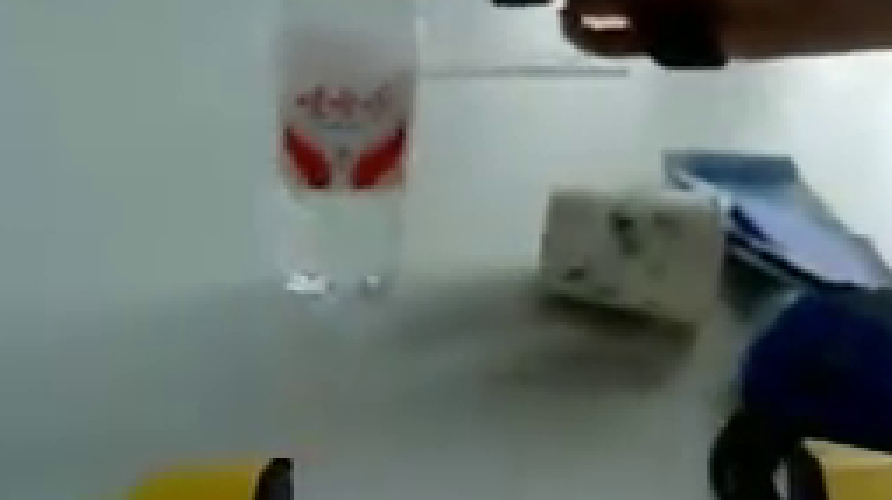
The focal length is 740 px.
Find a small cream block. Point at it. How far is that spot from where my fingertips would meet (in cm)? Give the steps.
Where the fingertips would meet: pixel (501, 430), depth ≈ 12.4 cm
Small cream block: pixel (641, 253), depth ≈ 33.1 cm
Forward = object depth - fingertip depth = 33.1 - 12.4 = 20.7 cm
Right of the fingertips ≈ 5.9 cm
Down from the fingertips ≈ -0.1 cm
Distance = √(forward² + right² + down²) = √(20.7² + 5.9² + (-0.1)²) = 21.5 cm
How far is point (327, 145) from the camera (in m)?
0.267
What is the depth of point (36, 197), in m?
0.341
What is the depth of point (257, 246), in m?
0.352
